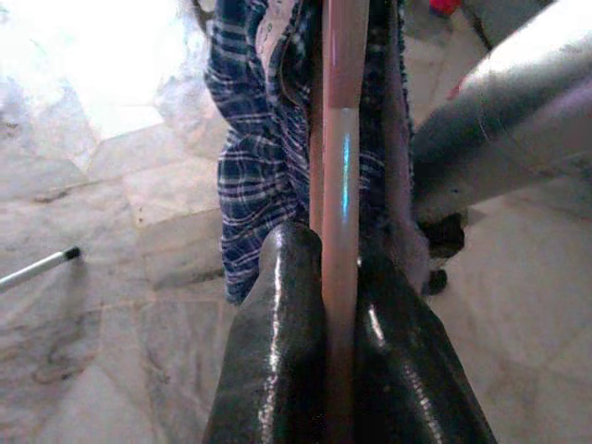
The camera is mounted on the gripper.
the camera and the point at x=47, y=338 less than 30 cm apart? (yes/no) No.
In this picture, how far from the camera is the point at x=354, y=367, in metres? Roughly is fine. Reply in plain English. The distance from the camera to the point at x=354, y=367 is 0.06 m.
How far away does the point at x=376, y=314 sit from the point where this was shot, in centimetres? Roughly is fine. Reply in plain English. The z-distance from the camera to the point at x=376, y=314 is 6 cm.
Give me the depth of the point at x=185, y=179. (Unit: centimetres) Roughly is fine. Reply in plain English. In this image, the depth of the point at x=185, y=179 is roughly 86 cm.
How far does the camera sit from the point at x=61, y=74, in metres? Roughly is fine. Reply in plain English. Measured from the camera, the point at x=61, y=74 is 1.02 m away.
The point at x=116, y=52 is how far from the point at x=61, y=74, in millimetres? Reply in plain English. The point at x=61, y=74 and the point at x=116, y=52 sit about 158 mm from each other.
